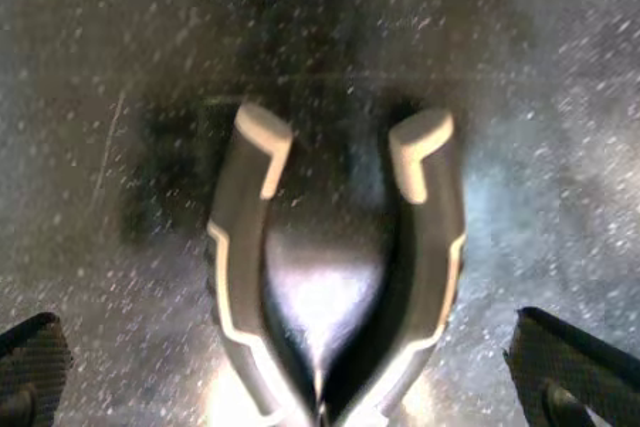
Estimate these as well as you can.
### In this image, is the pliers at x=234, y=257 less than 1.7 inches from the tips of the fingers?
Yes

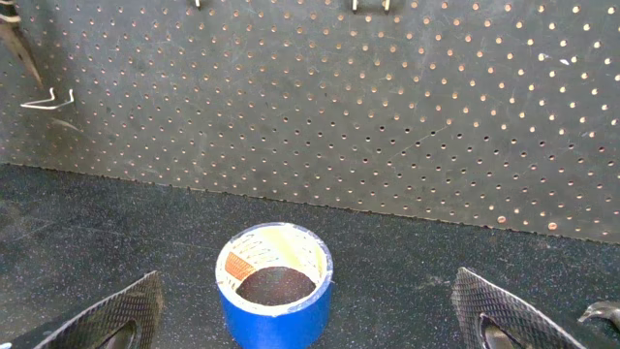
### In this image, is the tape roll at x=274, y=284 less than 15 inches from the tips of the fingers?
Yes

